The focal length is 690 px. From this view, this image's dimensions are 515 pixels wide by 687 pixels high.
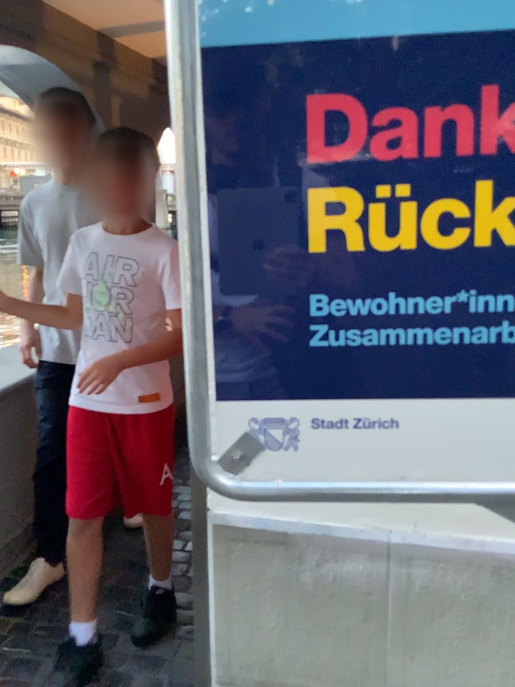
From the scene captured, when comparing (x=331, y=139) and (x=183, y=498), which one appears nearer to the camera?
(x=331, y=139)

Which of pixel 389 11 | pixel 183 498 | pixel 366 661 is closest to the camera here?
pixel 389 11

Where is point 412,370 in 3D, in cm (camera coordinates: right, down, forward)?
(18, 3, 79)

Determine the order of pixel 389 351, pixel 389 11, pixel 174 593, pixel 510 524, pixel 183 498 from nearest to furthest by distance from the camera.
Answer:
pixel 389 11 < pixel 389 351 < pixel 510 524 < pixel 183 498 < pixel 174 593

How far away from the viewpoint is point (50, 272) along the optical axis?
2445 mm

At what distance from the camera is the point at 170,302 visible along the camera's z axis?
208 cm

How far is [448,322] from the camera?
78 centimetres

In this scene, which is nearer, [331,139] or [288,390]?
[331,139]

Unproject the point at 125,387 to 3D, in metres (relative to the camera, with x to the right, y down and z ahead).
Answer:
(-0.38, 0.13, 1.99)

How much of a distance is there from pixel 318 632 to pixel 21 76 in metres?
2.57

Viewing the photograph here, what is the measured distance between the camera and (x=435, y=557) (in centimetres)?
138

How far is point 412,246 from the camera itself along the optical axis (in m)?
0.76

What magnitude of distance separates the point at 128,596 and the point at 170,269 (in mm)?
1104

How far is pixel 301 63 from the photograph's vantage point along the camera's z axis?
2.38 ft

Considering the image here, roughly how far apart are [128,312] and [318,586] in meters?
0.90

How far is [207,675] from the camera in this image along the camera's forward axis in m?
1.57

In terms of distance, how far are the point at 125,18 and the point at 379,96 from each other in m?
2.61

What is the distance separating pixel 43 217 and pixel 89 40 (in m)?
1.23

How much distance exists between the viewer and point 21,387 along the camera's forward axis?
267 cm

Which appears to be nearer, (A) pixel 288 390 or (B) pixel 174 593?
(A) pixel 288 390

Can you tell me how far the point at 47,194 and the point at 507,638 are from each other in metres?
2.00

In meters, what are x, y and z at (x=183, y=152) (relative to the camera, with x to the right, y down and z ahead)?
(-0.08, -0.21, 0.76)

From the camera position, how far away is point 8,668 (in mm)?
2057
